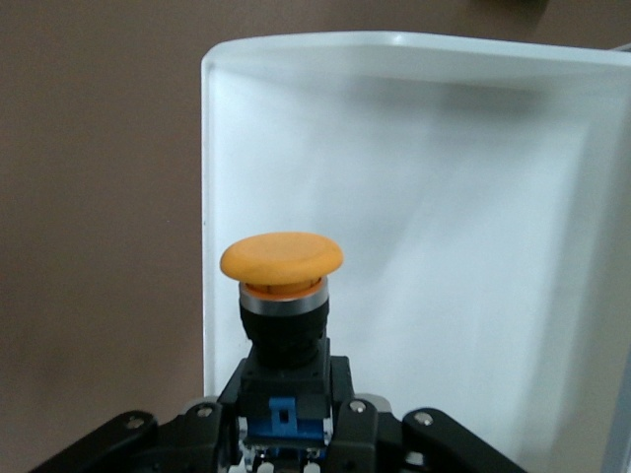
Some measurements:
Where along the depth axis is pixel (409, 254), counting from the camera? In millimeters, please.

around 234 mm

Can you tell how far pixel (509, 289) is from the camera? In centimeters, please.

around 23.8 cm

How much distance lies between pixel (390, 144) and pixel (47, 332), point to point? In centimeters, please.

around 44.0 cm

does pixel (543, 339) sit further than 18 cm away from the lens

yes

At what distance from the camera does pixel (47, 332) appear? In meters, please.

around 0.430 m

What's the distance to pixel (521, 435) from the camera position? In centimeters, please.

around 25.8 cm

